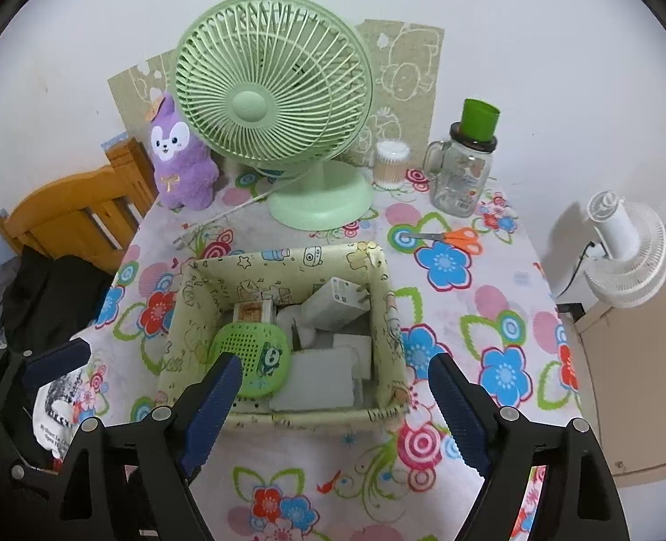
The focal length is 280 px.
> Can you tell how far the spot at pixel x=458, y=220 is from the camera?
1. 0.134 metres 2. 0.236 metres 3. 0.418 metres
3. 0.418 metres
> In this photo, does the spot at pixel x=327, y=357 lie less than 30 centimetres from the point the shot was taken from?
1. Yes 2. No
1. Yes
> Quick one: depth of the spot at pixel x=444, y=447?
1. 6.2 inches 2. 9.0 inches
2. 9.0 inches
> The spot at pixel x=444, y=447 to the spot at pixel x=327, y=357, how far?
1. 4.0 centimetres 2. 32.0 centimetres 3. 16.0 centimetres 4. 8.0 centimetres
3. 16.0 centimetres
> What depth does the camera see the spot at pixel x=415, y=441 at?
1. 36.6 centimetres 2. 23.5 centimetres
2. 23.5 centimetres
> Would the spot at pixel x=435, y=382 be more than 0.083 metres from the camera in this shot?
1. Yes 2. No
1. Yes
